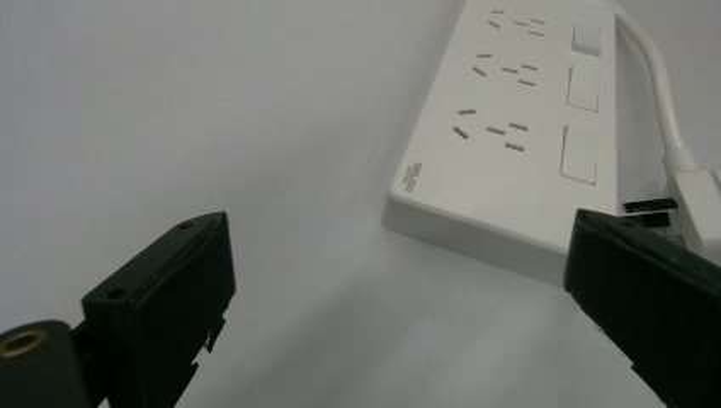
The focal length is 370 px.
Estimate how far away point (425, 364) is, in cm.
13.2
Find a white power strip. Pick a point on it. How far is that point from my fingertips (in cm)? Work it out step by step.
Where the fingertips would meet: pixel (392, 228), depth ≈ 11.4 cm
White power strip: pixel (509, 162), depth ≈ 15.2 cm
Forward = object depth − fingertip depth = 15.2 − 11.4 = 3.8 cm
Right of the fingertips ≈ 5.2 cm
Down from the fingertips ≈ -2.5 cm
Straight-line distance = √(forward² + right² + down²) = √(3.8² + 5.2² + (-2.5)²) = 6.9 cm
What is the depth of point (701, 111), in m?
0.205
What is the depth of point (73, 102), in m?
0.200
